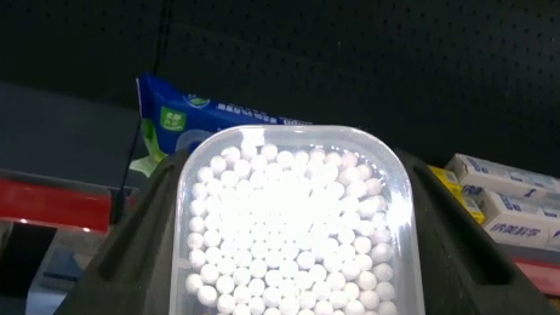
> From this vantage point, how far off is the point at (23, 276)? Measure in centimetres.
The depth is 67.3 centimetres.
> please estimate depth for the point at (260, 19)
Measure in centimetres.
Maybe 59.5 centimetres.
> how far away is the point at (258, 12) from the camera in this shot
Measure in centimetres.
About 58.9 centimetres.
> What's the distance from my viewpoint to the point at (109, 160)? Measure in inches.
Estimated at 15.6 inches.
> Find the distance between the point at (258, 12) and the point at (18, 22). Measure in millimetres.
Around 341 millimetres, point to point.
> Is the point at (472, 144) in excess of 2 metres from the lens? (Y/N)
N
